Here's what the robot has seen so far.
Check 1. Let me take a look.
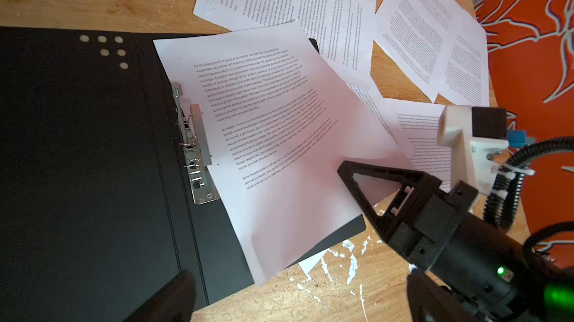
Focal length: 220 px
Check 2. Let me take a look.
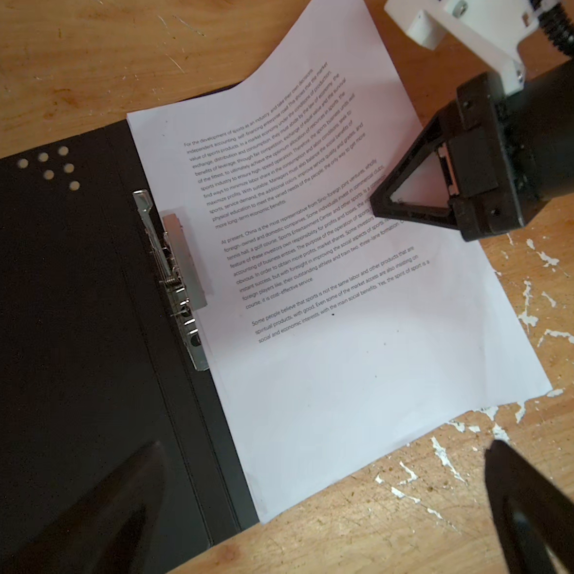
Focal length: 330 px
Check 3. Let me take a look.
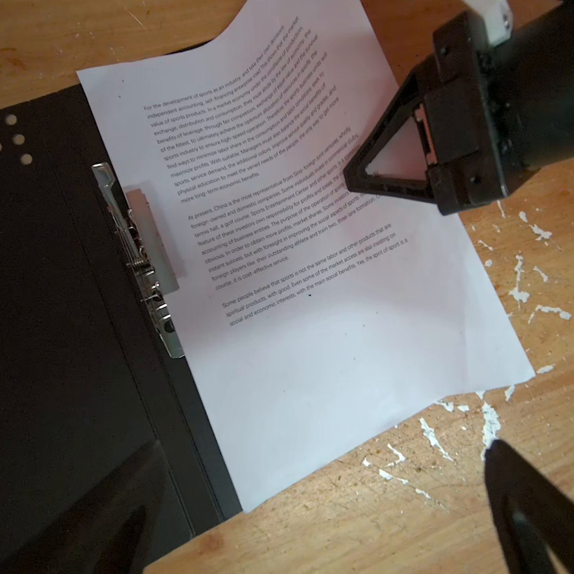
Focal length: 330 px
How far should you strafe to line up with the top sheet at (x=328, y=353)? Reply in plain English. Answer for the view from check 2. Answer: 9 mm to the right.
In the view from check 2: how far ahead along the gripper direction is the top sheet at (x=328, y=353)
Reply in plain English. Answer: 139 mm along the approach axis.
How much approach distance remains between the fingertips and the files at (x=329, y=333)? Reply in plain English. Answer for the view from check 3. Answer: Roughly 137 mm ahead of the tips.
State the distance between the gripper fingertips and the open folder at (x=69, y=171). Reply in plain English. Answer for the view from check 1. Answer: I estimate 256 mm.
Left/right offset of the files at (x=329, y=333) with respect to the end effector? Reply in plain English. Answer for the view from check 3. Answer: Probably 9 mm to the right.
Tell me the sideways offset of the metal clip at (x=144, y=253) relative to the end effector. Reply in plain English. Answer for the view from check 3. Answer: 122 mm to the left to line up with the metal clip at (x=144, y=253).
